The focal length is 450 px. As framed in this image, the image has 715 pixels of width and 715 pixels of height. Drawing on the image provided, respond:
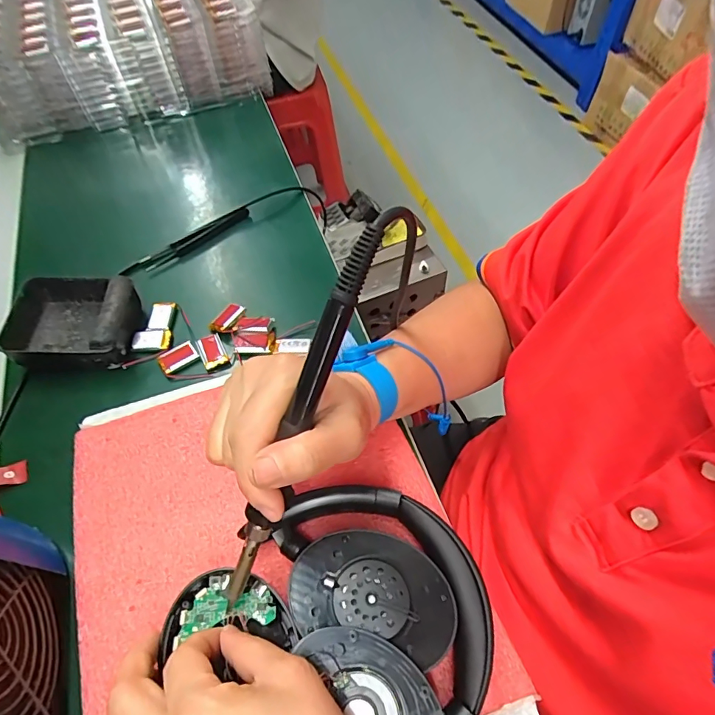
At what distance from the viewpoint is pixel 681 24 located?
1464 mm

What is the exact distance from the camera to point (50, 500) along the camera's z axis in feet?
1.009

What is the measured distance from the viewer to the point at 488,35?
2.303 m

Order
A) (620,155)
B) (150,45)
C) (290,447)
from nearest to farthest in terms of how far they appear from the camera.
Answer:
(290,447)
(620,155)
(150,45)

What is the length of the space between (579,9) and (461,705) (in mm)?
2511

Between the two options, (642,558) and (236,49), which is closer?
(642,558)

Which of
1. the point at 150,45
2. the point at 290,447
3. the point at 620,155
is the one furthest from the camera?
the point at 150,45

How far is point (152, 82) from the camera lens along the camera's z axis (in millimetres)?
581

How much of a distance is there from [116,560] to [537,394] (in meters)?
0.294

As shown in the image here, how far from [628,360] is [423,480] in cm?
13.9

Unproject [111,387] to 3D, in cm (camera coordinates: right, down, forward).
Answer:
(-19.8, 2.6, 35.9)

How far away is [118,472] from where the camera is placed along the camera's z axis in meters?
0.308

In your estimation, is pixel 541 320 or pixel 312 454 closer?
pixel 312 454

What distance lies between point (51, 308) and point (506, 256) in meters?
0.391

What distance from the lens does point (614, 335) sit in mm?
249

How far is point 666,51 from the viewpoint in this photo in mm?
1507

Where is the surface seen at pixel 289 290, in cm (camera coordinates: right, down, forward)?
(-6.3, -5.9, 42.5)

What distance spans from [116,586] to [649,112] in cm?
40.7

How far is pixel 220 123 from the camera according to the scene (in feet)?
2.085

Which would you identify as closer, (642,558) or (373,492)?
(642,558)

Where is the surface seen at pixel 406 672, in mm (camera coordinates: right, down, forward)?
(24, 157, 208)

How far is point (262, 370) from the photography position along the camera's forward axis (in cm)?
22.2

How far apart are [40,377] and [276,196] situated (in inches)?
11.21
